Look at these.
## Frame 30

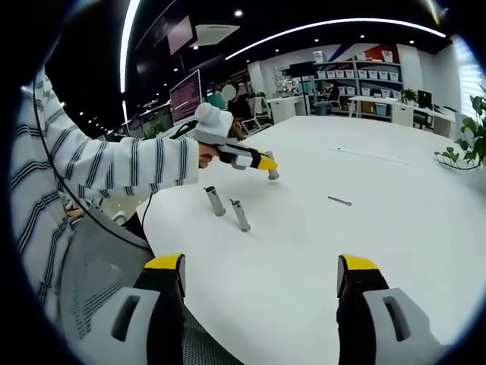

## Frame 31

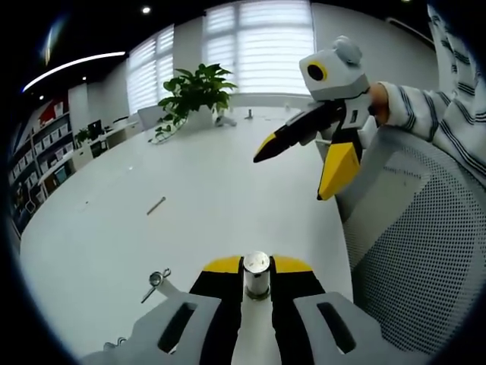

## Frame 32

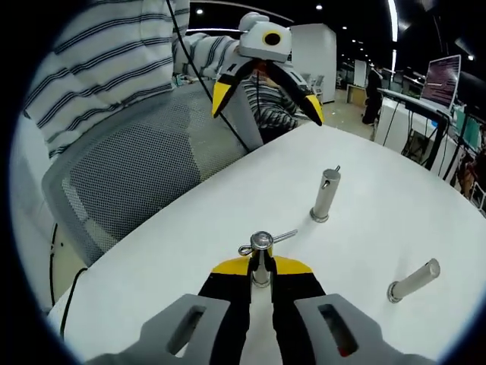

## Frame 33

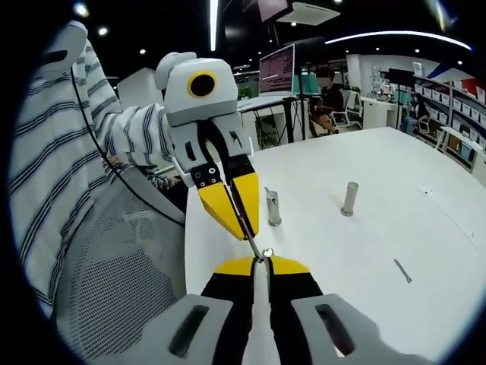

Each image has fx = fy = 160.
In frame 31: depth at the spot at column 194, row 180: 332 millimetres
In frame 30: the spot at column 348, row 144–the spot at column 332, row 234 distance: 415 millimetres
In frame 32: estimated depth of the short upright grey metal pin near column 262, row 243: 94 millimetres
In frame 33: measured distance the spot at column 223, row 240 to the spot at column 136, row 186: 200 millimetres
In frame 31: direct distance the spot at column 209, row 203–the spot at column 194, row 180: 95 millimetres
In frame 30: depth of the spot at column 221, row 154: 296 millimetres
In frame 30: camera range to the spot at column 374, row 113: 3330 millimetres
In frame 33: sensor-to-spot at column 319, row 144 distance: 565 millimetres
